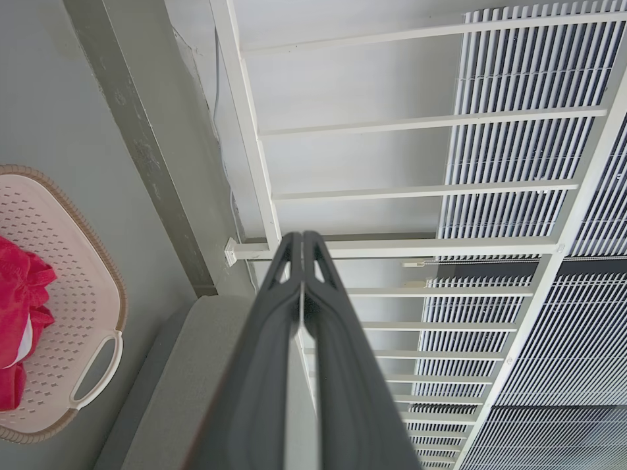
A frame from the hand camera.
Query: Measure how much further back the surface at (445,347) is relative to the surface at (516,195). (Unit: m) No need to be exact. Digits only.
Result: 0.46
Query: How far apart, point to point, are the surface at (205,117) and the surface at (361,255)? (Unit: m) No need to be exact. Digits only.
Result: 0.61
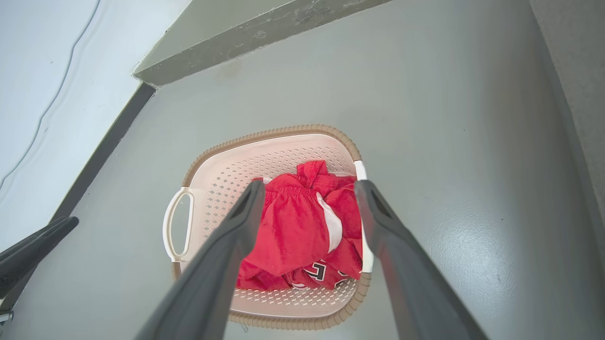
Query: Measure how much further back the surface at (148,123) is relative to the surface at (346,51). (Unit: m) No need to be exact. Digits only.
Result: 0.25
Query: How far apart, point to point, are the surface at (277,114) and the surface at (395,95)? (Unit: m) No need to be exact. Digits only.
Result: 0.23
